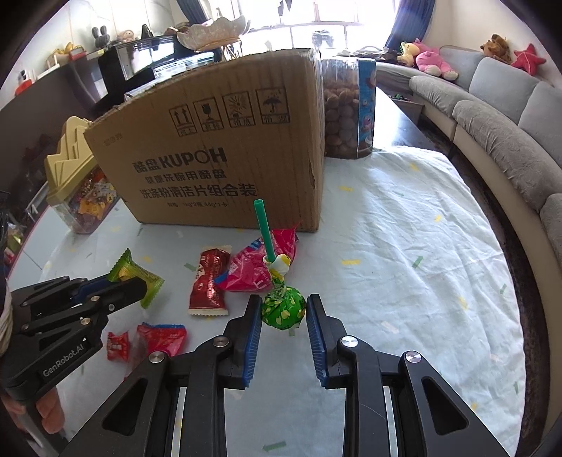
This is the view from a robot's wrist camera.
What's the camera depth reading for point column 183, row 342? It's 135 mm away.
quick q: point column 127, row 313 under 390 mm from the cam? yep
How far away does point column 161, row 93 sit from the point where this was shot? That's 100 mm.
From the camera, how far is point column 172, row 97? Maybe 103 mm.
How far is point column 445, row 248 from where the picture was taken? Close to 165 mm.
